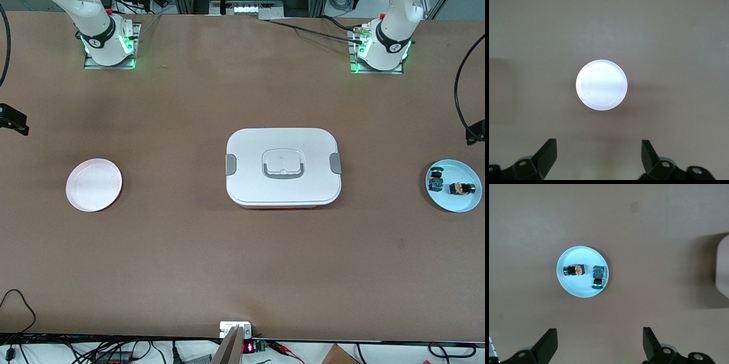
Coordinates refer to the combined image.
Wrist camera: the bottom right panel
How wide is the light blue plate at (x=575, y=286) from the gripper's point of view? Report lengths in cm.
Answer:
18.4 centimeters
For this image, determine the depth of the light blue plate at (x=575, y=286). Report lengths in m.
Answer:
0.534 meters
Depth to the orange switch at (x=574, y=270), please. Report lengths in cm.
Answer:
49.4 centimeters
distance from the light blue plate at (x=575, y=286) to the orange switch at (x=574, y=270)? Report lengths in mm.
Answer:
71 millimeters
